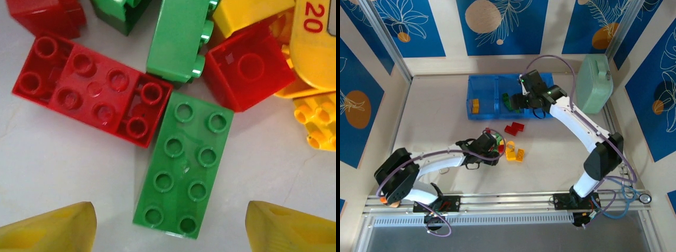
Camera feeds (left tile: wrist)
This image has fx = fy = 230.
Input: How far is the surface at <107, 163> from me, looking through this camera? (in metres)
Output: 0.120 m.
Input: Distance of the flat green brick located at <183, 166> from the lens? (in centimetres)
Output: 10.4 cm.
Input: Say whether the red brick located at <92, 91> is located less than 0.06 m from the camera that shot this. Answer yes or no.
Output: No.
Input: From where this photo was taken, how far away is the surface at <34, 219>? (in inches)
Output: 3.0 in.
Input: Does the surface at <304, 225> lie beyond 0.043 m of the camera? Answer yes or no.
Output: Yes.
